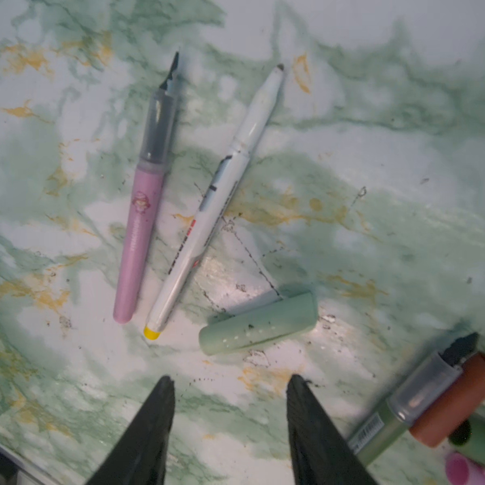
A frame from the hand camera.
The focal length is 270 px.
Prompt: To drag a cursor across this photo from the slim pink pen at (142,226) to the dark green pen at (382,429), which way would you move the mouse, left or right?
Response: Right.

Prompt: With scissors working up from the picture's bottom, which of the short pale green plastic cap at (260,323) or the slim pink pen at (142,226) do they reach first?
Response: The short pale green plastic cap.

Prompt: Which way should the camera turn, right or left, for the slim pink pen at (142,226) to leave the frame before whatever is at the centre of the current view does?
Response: Right.

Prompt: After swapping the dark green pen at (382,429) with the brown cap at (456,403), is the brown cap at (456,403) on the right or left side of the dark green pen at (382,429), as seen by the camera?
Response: Left.

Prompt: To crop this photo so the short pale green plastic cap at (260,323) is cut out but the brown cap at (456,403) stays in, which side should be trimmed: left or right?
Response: Left.

